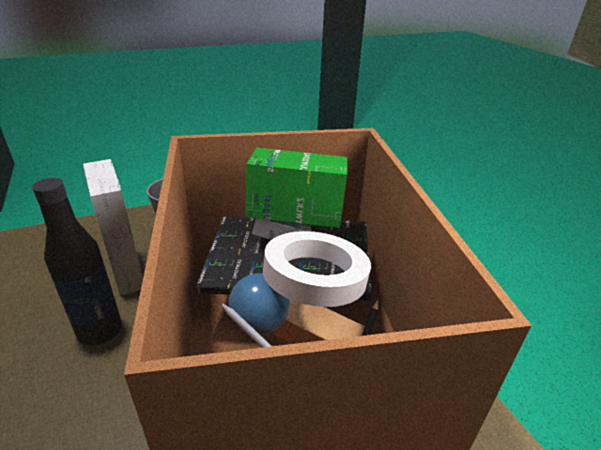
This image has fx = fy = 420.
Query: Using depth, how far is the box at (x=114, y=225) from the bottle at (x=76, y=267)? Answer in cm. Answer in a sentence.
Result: A string stretched from the box at (x=114, y=225) to the bottle at (x=76, y=267) would measure 9.8cm.
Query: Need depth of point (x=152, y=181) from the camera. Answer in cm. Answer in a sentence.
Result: Relative to the camera, point (x=152, y=181) sits at a depth of 216.7cm.
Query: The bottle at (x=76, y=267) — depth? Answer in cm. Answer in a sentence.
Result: From the viewpoint of this photo, the bottle at (x=76, y=267) is 49.6cm away.
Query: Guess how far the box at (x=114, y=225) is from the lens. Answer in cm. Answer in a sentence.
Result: From the lens, the box at (x=114, y=225) is about 57.9cm away.
